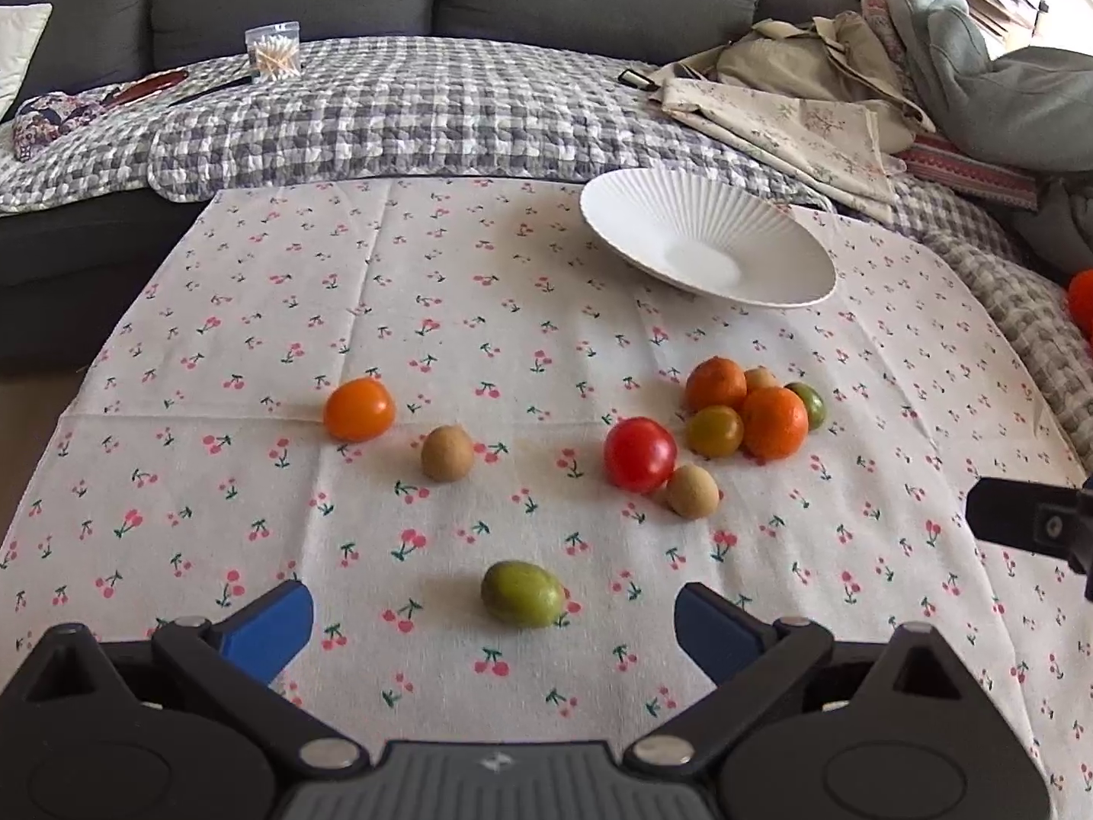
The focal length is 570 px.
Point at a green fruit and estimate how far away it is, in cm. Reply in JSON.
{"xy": [523, 594], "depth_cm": 22.3}
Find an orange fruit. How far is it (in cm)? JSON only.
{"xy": [359, 408], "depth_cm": 28.2}
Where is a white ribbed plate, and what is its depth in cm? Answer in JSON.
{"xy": [706, 238], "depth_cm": 44.3}
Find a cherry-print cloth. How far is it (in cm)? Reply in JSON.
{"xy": [473, 307], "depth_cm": 37.4}
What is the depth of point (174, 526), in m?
0.253
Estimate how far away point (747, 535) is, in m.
0.266
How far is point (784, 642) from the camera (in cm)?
8.5
